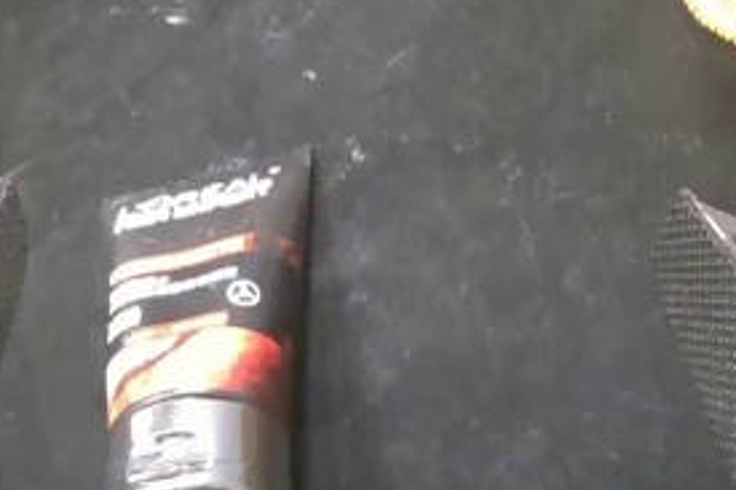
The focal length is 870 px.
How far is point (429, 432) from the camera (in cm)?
24.6
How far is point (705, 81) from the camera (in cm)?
26.3
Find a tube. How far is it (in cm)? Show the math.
Position in the image: (207, 234)
Edge pixels: (111, 354), (295, 354)
Span in pixels = 295 - 111 = 184 px
Actual span ≈ 5.2 cm
Depth = focal length × actual span / span in pixels = 870 × 5.2 / 184 = 24.6 cm
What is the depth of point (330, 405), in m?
0.258
